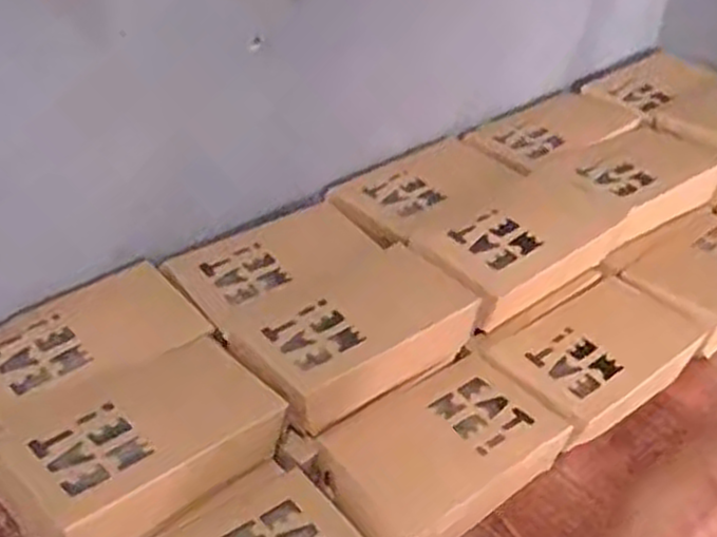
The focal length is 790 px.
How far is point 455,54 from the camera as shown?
75.4 centimetres

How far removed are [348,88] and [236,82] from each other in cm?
11.5

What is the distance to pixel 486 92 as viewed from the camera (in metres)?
0.801

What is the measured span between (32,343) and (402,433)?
9.60 inches

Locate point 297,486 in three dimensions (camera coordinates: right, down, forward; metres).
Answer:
(-0.037, 0.133, 0.470)

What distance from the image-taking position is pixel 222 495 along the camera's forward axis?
46.7 centimetres

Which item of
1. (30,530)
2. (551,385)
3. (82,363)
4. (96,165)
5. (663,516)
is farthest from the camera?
(96,165)

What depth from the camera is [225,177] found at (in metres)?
0.706

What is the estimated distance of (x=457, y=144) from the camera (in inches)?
28.13

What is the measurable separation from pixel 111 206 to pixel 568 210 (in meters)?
0.368

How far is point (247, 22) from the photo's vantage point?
61.1 cm

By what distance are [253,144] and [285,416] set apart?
309 millimetres

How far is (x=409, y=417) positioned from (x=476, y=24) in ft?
1.307

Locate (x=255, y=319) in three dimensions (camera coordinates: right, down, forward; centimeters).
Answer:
(-6.9, 3.5, 52.4)

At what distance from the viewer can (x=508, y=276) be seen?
0.557m

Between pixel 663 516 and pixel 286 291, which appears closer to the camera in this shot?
pixel 663 516

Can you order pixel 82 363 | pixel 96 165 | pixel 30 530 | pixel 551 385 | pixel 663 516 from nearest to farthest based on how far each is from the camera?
pixel 663 516 → pixel 30 530 → pixel 82 363 → pixel 551 385 → pixel 96 165

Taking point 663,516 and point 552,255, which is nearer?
point 663,516

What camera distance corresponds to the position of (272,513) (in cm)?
45.5

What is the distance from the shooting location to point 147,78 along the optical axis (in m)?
0.590

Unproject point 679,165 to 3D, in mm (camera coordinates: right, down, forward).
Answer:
(273, -86, 681)

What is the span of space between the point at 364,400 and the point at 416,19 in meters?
0.368

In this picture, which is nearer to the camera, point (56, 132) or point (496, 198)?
point (56, 132)
